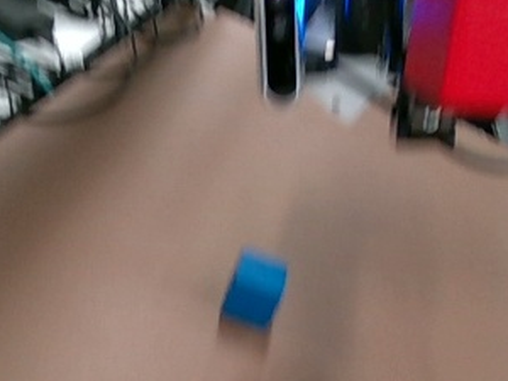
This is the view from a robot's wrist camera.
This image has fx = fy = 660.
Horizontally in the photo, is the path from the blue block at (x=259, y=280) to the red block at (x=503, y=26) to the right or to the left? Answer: right
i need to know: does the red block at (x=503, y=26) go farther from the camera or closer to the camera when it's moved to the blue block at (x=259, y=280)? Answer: farther
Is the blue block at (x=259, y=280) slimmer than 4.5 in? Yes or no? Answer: yes
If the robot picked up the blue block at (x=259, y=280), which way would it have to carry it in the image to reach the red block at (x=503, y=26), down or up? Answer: up
